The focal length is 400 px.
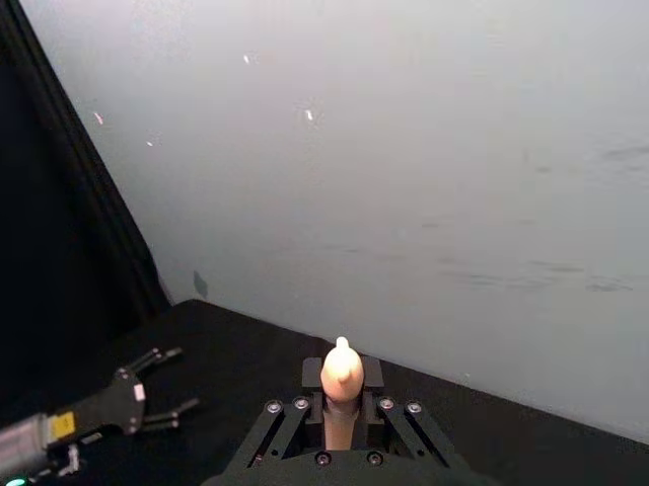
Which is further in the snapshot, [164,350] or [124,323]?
[124,323]

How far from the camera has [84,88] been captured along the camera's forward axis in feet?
2.760

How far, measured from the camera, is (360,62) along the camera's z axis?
0.398 meters

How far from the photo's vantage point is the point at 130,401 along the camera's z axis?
43.2cm

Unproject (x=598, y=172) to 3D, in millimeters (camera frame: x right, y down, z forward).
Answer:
(215, -55, 307)

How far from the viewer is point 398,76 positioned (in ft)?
1.245

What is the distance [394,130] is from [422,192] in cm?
7.1

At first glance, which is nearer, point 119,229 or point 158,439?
point 158,439

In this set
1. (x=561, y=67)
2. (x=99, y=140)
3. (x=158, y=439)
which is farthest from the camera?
(x=99, y=140)

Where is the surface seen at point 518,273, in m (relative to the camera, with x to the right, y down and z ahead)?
(0.193, 0.030, 0.391)

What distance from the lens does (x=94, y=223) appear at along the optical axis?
3.138 feet

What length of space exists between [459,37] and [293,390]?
481mm

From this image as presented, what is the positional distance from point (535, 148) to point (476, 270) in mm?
143

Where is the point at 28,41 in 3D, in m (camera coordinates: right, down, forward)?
(-0.631, -0.437, 0.852)

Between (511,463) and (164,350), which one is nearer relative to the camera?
(511,463)

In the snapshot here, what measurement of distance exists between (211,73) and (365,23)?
10.51 inches

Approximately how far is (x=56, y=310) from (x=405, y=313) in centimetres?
84.4

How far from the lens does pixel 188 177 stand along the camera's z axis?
72.9 centimetres

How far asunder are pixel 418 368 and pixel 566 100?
1.249ft

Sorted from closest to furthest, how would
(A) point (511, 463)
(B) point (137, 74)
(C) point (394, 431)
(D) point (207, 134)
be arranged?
(C) point (394, 431) → (A) point (511, 463) → (D) point (207, 134) → (B) point (137, 74)

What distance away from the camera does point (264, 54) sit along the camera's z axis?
1.560 ft

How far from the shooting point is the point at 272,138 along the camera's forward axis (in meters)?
0.535

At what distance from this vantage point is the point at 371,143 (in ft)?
1.426
